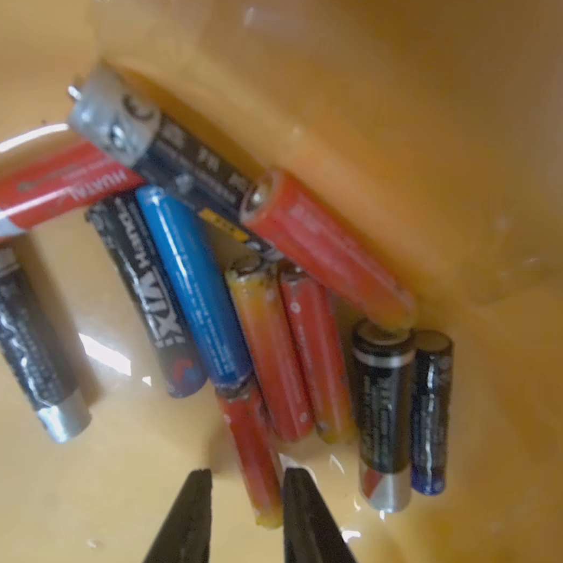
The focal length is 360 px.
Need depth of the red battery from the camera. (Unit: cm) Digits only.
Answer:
9.1
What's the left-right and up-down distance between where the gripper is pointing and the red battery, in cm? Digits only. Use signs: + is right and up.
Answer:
0.2, 1.0
